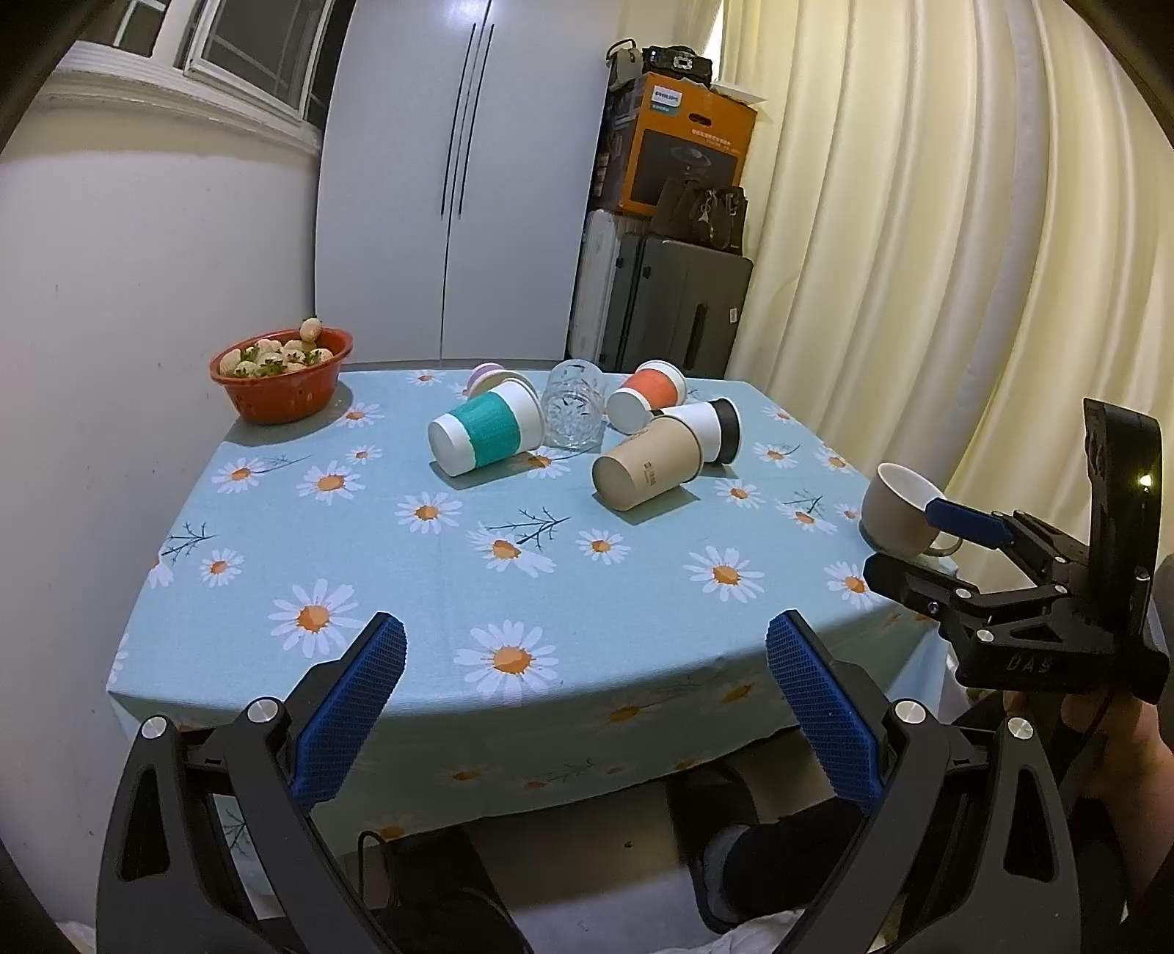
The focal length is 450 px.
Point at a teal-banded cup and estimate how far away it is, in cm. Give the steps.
Pixel: (495, 425)
Endpoints: (430, 445), (539, 407)
Apparent size = √((539 − 430)² + (445 − 407)²) = 115 px
Actual size ≈ 10.5 cm
Depth = focal length × actual size / apparent size = 450 × 10.5 / 115 = 41.1 cm
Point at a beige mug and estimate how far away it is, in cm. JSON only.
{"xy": [894, 525], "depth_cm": 38.0}
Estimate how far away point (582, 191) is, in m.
1.428
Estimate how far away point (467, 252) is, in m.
1.445
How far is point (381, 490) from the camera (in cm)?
36.8
